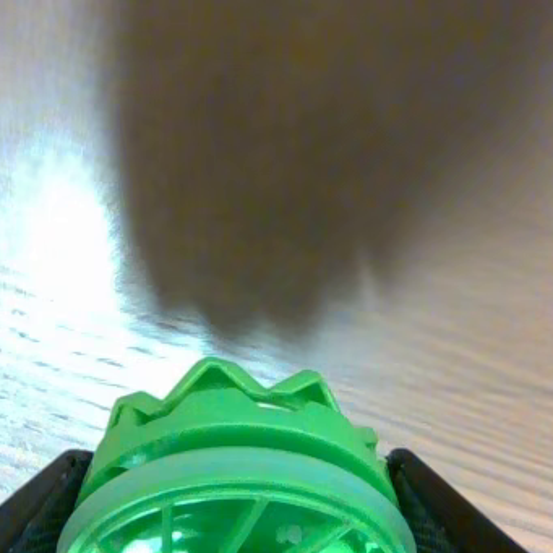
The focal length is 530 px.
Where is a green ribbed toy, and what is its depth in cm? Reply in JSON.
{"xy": [235, 495], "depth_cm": 6.3}
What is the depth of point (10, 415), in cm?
13.4
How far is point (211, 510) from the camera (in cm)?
7.1
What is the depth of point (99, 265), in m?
0.12
